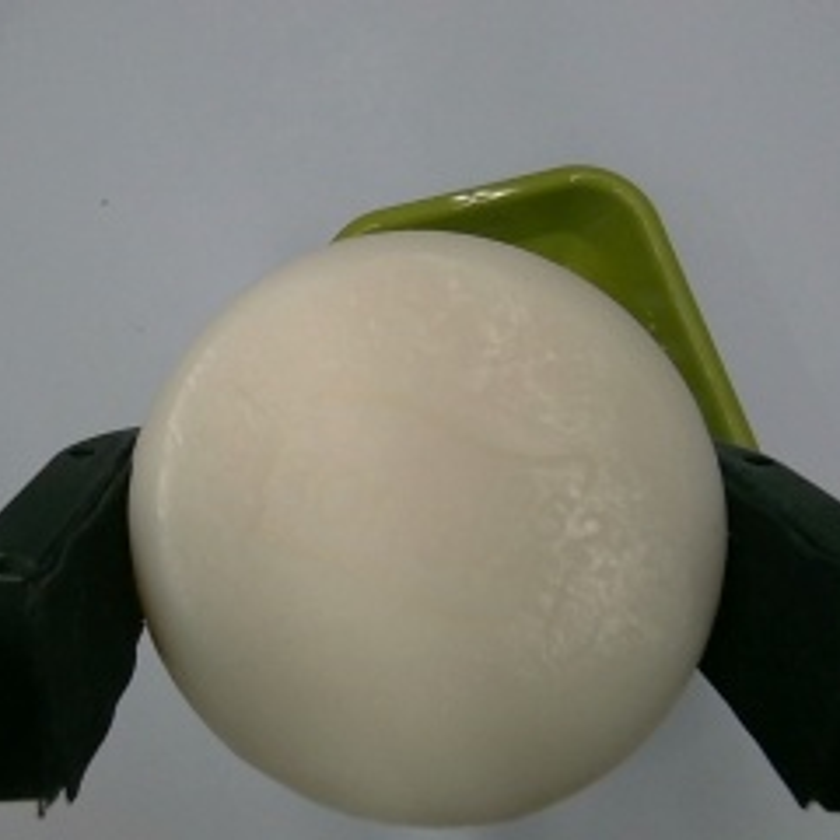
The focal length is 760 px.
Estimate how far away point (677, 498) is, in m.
0.075
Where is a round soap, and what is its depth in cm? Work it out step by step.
Position in the image: (428, 498)
Edge pixels: (218, 320), (639, 740)
Span in pixels = √((639 − 218)² + (740 − 320)²) = 595 px
Actual span ≈ 5.9 cm
Depth = focal length × actual span / span in pixels = 760 × 5.9 / 595 = 7.5 cm
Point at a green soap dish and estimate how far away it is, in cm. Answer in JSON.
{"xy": [572, 211], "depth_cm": 21.2}
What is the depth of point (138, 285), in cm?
23.6
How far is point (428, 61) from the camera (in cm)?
26.0
